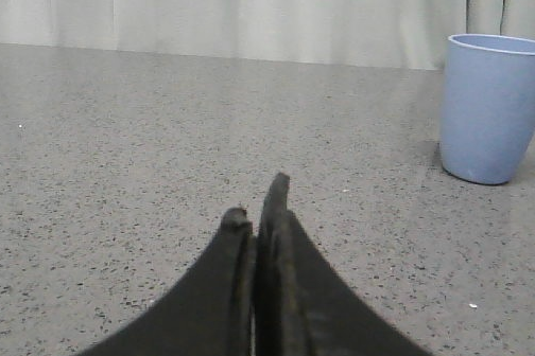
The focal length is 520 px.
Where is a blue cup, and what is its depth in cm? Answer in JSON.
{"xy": [497, 105], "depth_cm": 37.3}
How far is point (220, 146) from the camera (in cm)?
44.9
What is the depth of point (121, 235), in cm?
30.5
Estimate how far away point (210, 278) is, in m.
0.087
